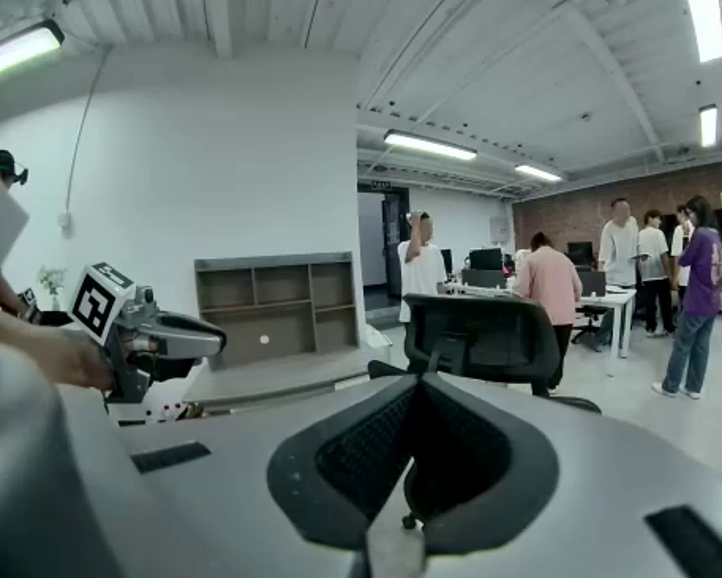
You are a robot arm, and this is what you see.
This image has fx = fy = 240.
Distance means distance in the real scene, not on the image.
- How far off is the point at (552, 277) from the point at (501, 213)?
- 410 centimetres
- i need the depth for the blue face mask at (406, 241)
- Not visible
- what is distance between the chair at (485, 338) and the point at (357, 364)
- 101 centimetres
